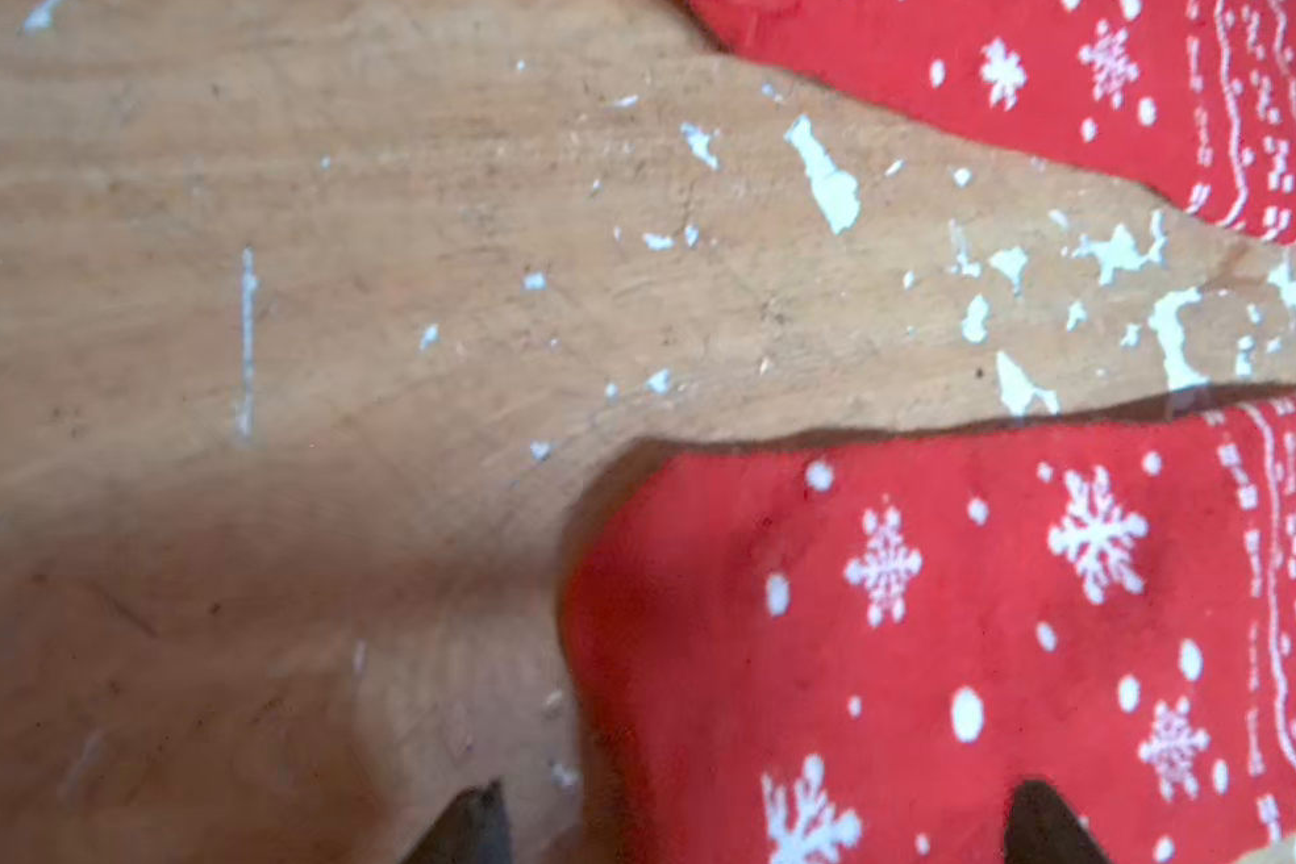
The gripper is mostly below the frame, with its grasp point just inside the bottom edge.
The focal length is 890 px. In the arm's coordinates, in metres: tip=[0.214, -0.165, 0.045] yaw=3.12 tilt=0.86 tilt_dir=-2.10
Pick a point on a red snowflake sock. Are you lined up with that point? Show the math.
Red snowflake sock: at (1191, 620)
Going straight down, the gripper lands at: (654, 786)
Gap right in the image ≈ 0.111 m
Gap up in the image ≈ 0.017 m
Image right, in the arm's axes = (cos(yaw), sin(yaw)) = (cos(3.12), sin(3.12)) = (-1.000, 0.022)
Image up, in the arm's axes = (-sin(yaw), cos(yaw)) = (-0.022, -1.000)
Move = gap right × image right + gap up × image up = 0.111 × (-1.000, 0.022) + 0.017 × (-0.022, -1.000) = (-0.111, -0.015) m
Target = tip + move = (0.214, -0.165) + (-0.111, -0.015) = (0.103, -0.180) m
Length of the move = √((-0.111)² + (-0.015)²) = 0.112 m
Lined up (within 0.02 m)? 0.112 ≥ 0.02, so no
